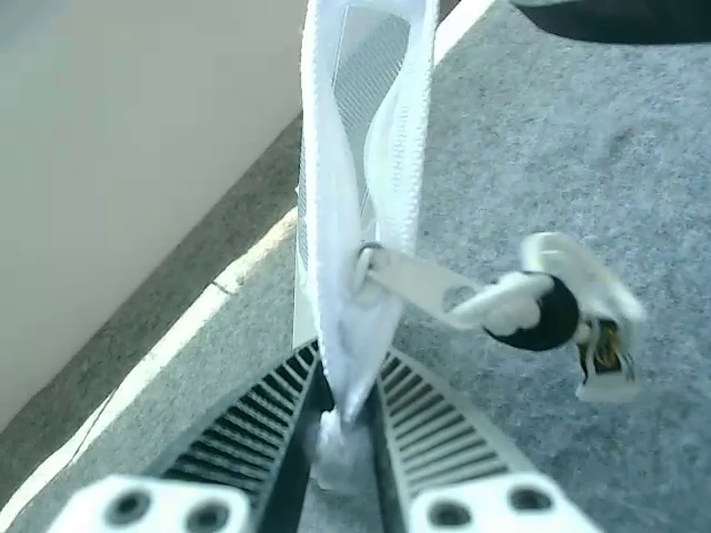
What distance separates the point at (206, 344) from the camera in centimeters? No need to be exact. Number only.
39

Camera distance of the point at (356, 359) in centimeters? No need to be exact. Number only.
12

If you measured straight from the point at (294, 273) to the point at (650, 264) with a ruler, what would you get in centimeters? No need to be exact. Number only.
23

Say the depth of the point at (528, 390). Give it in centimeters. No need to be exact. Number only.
24

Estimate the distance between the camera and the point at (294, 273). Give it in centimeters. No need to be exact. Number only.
38

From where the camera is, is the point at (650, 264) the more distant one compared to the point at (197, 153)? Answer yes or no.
no

